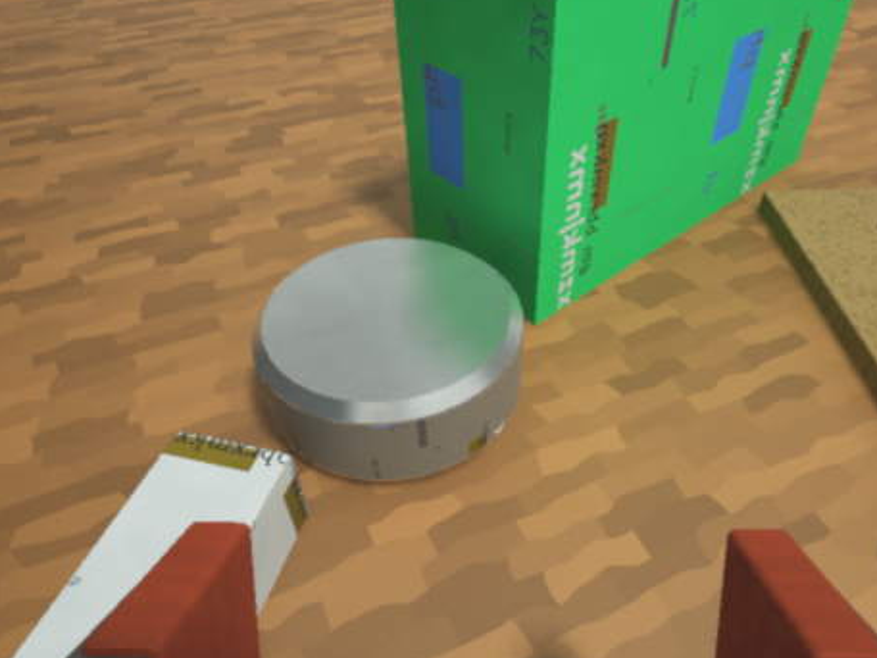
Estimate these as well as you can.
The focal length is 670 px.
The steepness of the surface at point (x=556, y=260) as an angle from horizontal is 90°.
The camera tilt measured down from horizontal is 42°.
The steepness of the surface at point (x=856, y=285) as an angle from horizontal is 0°.
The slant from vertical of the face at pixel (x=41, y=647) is 90°.
